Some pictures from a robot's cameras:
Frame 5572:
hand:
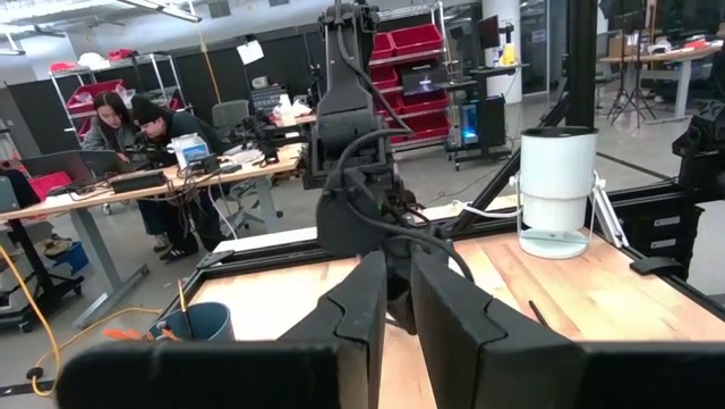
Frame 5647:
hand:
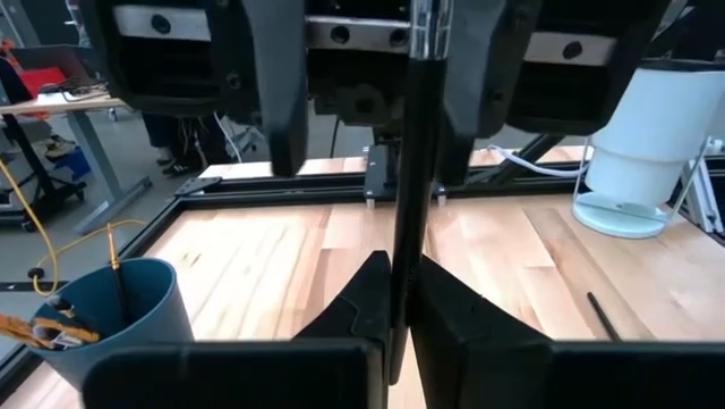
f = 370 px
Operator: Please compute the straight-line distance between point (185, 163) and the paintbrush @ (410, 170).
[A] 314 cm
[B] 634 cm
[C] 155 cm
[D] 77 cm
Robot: [A]
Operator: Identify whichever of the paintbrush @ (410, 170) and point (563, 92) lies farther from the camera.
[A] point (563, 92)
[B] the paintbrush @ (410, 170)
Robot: [A]
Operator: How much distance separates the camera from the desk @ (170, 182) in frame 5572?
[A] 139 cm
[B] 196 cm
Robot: [B]
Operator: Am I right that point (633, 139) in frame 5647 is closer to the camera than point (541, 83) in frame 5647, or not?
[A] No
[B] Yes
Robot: [A]
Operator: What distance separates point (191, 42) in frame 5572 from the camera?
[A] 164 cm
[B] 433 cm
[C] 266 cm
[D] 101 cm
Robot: [B]
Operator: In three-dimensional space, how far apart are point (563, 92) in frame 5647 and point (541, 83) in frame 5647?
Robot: 1 cm
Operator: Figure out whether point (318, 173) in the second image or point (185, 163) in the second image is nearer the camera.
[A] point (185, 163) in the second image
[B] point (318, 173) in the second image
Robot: [B]
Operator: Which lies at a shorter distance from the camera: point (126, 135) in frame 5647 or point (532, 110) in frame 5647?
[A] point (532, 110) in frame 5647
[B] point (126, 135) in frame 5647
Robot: [A]
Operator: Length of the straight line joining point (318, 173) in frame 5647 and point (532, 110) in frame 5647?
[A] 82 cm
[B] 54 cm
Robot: [B]
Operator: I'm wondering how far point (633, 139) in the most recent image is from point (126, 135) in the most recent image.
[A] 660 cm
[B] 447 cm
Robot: [B]
